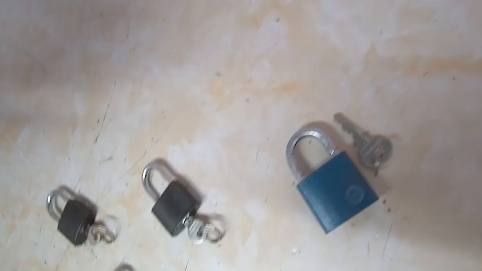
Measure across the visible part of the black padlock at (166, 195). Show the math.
Physical size ≈ 3.1 cm
Opposite edges: (152, 209), (181, 182)
Size in pixels = √((181 − 152)² + (209 − 182)²) = 40 px
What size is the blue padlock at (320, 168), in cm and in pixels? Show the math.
Physical size ≈ 6.5 cm
Opposite edges: (296, 132), (353, 216)
Size in pixels = √((353 − 296)² + (216 − 132)²) = 102 px
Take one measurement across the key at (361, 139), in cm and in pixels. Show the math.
Physical size ≈ 4.2 cm
Opposite edges: (335, 114), (385, 161)
Size in pixels = √((385 − 335)² + (161 − 114)²) = 69 px
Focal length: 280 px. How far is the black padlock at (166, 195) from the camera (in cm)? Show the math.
Distance from the camera = focal length × physical size / size in pixels = 280 × 3.1 / 40 = 21.7 cm
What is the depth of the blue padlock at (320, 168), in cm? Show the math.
Distance from the camera = focal length × physical size / size in pixels = 280 × 6.5 / 102 = 17.8 cm
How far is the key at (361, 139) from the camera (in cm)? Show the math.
Distance from the camera = focal length × physical size / size in pixels = 280 × 4.2 / 69 = 17.0 cm
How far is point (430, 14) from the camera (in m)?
0.168
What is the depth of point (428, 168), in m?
0.164
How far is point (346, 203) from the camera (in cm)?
16.6
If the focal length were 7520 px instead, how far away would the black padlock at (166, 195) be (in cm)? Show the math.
Distance from the camera = focal length × physical size / size in pixels = 7520 × 3.1 / 40 = 582.8 cm
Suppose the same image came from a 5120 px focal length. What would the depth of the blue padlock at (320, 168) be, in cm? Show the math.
Distance from the camera = focal length × physical size / size in pixels = 5120 × 6.5 / 102 = 326.3 cm
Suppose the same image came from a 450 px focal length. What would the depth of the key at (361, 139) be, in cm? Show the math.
Distance from the camera = focal length × physical size / size in pixels = 450 × 4.2 / 69 = 27.4 cm
